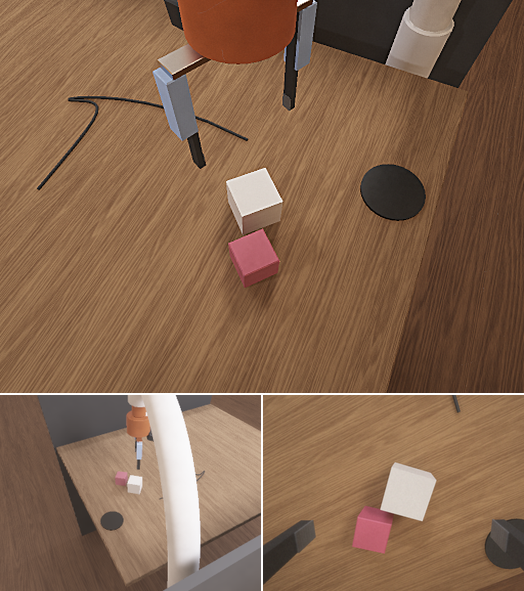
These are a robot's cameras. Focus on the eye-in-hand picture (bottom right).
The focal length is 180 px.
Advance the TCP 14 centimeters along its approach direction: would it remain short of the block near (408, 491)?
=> no
